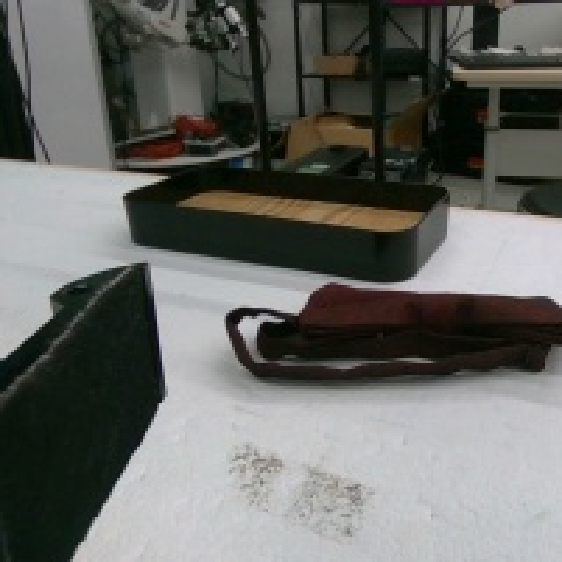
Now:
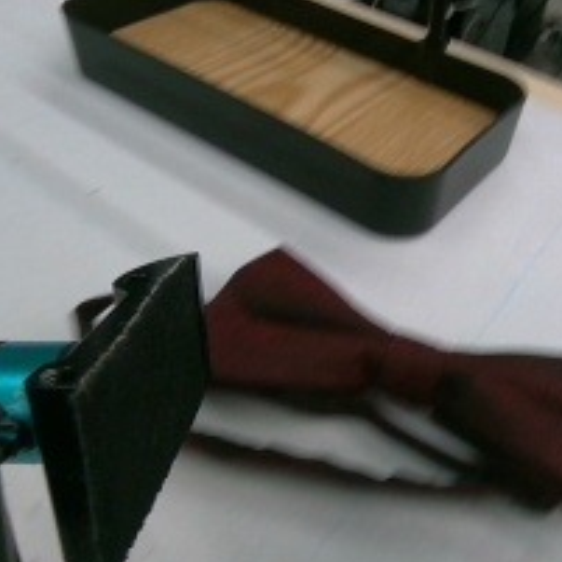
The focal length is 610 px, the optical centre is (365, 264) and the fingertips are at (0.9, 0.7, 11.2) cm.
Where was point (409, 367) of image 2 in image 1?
[438, 303]
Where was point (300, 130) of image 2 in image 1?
[320, 222]
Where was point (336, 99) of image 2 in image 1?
[328, 218]
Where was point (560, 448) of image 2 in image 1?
[536, 311]
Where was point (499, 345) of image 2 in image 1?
[486, 293]
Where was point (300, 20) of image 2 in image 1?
[280, 191]
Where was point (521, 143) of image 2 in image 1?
[454, 230]
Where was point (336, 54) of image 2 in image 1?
[312, 203]
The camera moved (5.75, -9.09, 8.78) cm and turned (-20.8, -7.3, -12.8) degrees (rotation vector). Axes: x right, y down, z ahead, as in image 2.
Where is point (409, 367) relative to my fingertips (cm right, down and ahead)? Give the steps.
Same point in image 1: (438, 303)
Lens distortion: small
With the camera's turn undone = (438, 303) rotated by (20.8, 7.3, 12.8) degrees = (538, 102)
Parallax in y = 102 - 367 = -265 px
Pixels from centre = 102 - 264 = -162 px
Depth = (focal length × move down - pixels from centre × move ahead) / parallax = (610 × (-9.09) - (-162) × 8.78) / (-265) = (-5544.9 - (-1422.36)) / (-265) = -4122.54 / (-265) = 15.6 cm
Right of the camera = (x - centre x) × depth / focal length = (409 - 365) × 15.6 / 610 = 1.1 cm
Down from the camera = (y - centre y) × depth / focal length = (367 - 264) × 15.6 / 610 = 2.6 cm
From the fingertips = (right, down, depth) - fingertips = (1.1, 2.6, 15.6) - (0.9, 0.7, 11.2) = (0.2, 1.9, 4.4) cm
Would the fingertips close on that exact spot? no
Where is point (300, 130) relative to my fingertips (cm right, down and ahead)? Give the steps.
Same point in image 1: (320, 222)
Lens distortion: small
With the camera's turn undone = (320, 222) rotated by (20.8, 7.3, 12.8) degrees = (436, -16)
Parallax in y = -16 - 130 = -146 px
Pixels from centre = -16 - 264 = -280 px
Depth = (focal length × move down - pixels from centre × move ahead) / parallax = (610 × (-9.09) - (-280) × 8.78) / (-146) = (-5544.9 - (-2458.4)) / (-146) = -3086.5 / (-146) = 21.1 cm
Right of the camera = (x - centre x) × depth / focal length = (300 - 365) × 21.1 / 610 = -2.2 cm
Down from the camera = (y - centre y) × depth / focal length = (130 - 264) × 21.1 / 610 = -4.6 cm
From the fingertips = (right, down, depth) - fingertips = (-2.2, -4.6, 21.1) - (0.9, 0.7, 11.2) = (-3.1, -5.3, 9.9) cm
Would the fingertips close on that exact spot? no
